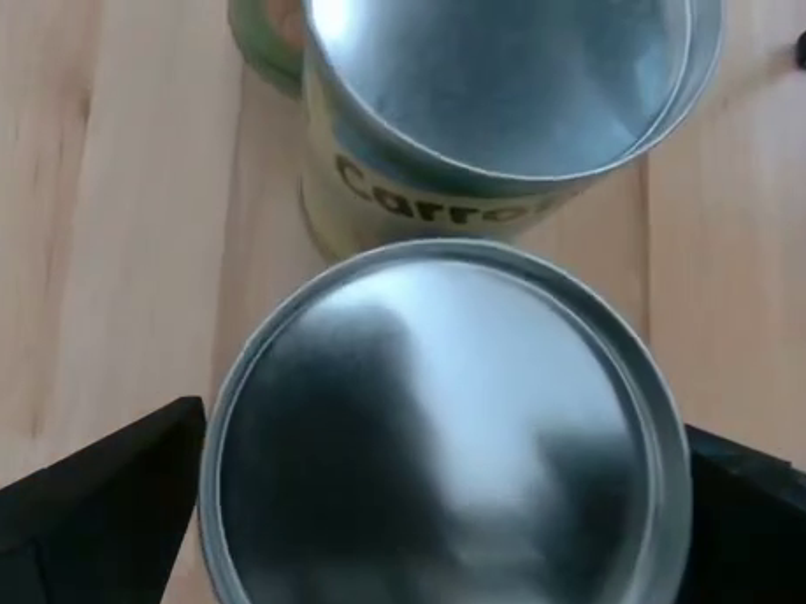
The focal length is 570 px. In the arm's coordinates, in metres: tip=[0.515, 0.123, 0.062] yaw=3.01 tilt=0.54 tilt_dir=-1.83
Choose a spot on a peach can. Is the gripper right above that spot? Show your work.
Peach can: pixel (443, 474)
Where the gripper would land: (408, 417)
Error right in the image ≈ -0.001 m
Error up in the image ≈ -0.008 m
Image right, in the arm's axes = (cos(yaw), sin(yaw)) = (cos(3.01), sin(3.01)) = (-0.991, 0.131)
Image up, in the arm's axes = (-sin(yaw), cos(yaw)) = (-0.131, -0.991)
Move = error right × image right + error up × image up = -0.001 × (-0.991, 0.131) + (-0.008) × (-0.131, -0.991) = (0.002, 0.008) m
New position = tip + move = (0.515, 0.123) + (0.002, 0.008) = (0.517, 0.131) m
Distance to move = √(0.002² + 0.008²) = 0.008 m
Lined up (within 0.02 m)? 0.008 < 0.02, so yes
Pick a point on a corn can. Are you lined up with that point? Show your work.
Corn can: pixel (497, 106)
Where the gripper would land: (408, 417)
Error right in the image ≈ 0.010 m
Error up in the image ≈ 0.047 m
Image right, in the arm's axes = (cos(yaw), sin(yaw)) = (cos(3.01), sin(3.01)) = (-0.991, 0.131)
Image up, in the arm's axes = (-sin(yaw), cos(yaw)) = (-0.131, -0.991)
Move = error right × image right + error up × image up = 0.010 × (-0.991, 0.131) + 0.047 × (-0.131, -0.991) = (-0.016, -0.045) m
New position = tip + move = (0.515, 0.123) + (-0.016, -0.045) = (0.499, 0.078) m
Distance to move = √((-0.016)² + (-0.045)²) = 0.048 m
Lined up (within 0.02 m)? 0.048 ≥ 0.02, so no
